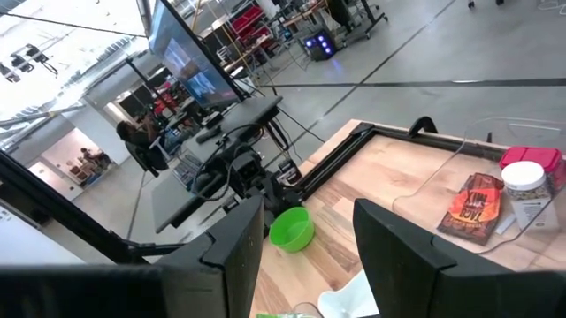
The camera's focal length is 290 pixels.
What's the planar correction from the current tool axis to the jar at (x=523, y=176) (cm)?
31.6 cm right, then 10.0 cm down

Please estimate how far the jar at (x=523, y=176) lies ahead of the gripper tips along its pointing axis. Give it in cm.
About 25.7 cm

